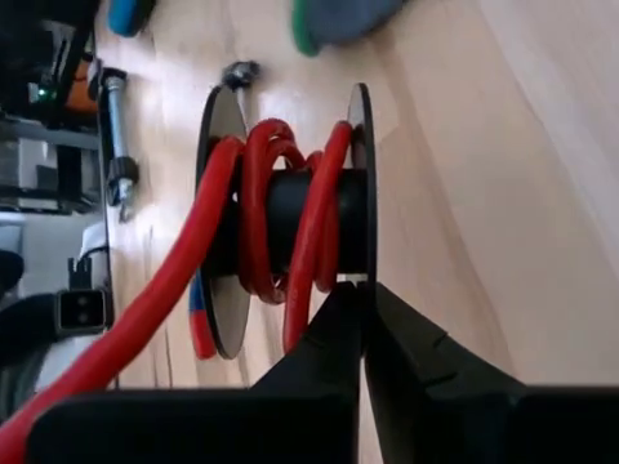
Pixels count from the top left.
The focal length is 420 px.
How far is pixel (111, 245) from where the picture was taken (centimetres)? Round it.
48
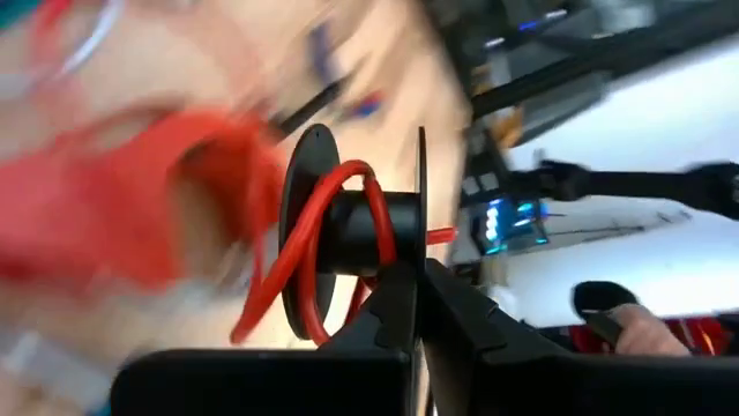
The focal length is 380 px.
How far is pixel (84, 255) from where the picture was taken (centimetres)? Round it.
12
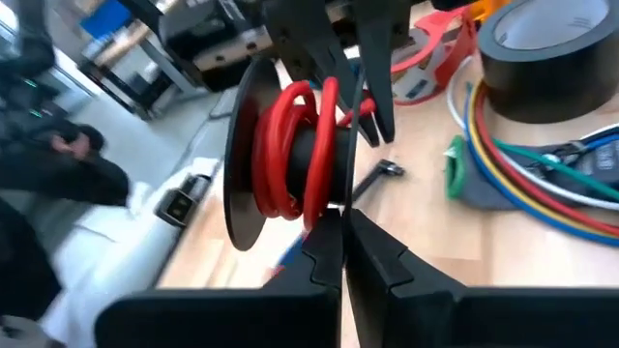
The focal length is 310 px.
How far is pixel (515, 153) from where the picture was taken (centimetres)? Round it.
26
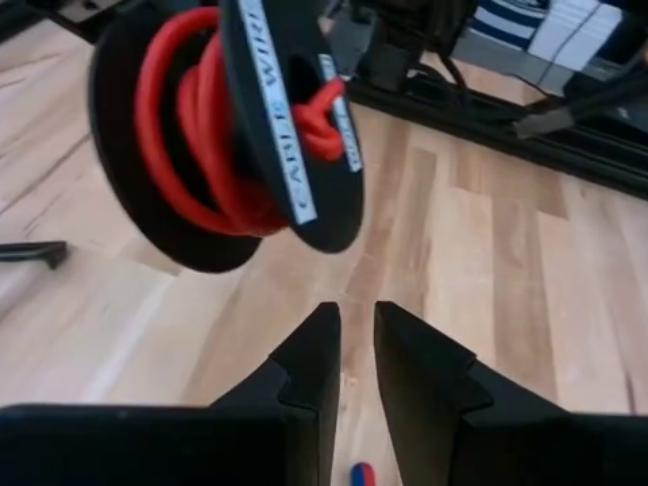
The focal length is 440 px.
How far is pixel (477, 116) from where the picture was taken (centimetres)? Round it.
47
